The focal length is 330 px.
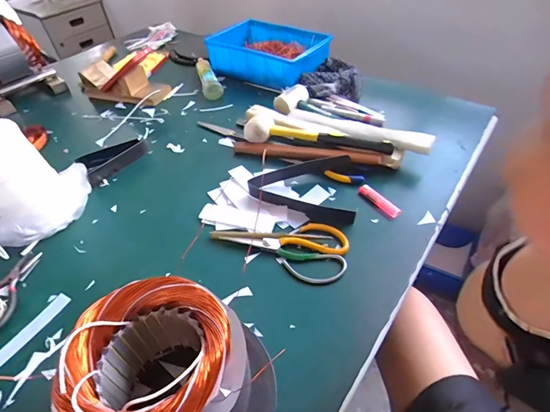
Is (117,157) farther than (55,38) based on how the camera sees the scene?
No

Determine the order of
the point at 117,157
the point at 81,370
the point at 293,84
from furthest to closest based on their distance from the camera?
1. the point at 293,84
2. the point at 117,157
3. the point at 81,370

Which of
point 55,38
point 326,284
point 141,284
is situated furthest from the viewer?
point 55,38

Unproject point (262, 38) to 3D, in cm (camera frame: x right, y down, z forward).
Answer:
(-3.6, -48.9, 97.1)

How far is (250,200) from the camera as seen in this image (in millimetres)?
565

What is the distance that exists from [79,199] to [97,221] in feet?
0.147

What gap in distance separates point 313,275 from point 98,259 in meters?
0.323

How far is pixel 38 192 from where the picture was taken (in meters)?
0.504

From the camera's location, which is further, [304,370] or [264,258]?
[264,258]

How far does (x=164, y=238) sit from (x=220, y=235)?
91 mm

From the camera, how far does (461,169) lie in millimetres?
622

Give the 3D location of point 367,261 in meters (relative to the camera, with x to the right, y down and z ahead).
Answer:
(0.137, 0.082, 0.484)

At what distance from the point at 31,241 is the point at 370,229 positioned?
0.525m

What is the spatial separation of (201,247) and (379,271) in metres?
0.266

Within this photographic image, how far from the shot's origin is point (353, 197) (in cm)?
57.0

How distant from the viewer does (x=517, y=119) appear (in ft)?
3.313

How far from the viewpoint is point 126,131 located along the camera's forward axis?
2.453ft

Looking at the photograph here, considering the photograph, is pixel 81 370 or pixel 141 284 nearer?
pixel 81 370

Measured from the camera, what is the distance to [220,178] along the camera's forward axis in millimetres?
606

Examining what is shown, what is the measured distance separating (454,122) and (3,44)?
3.452 feet

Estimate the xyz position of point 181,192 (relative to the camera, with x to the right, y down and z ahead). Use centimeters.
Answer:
(-16.6, -2.3, 59.2)

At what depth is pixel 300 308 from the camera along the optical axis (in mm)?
429

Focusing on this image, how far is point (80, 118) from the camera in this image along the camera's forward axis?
785 mm
